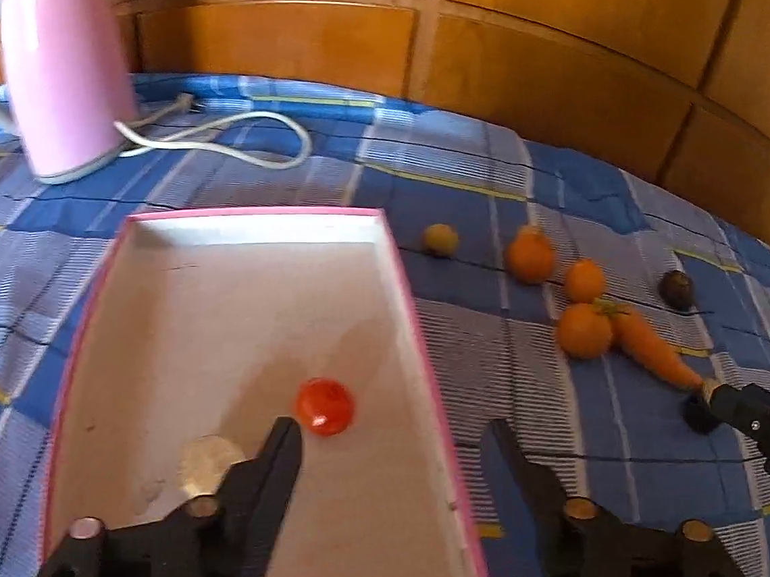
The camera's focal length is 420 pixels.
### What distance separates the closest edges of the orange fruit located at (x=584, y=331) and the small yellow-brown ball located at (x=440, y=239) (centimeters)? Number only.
9.5

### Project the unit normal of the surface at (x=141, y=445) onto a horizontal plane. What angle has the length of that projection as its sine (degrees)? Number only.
1

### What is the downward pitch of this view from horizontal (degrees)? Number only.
45

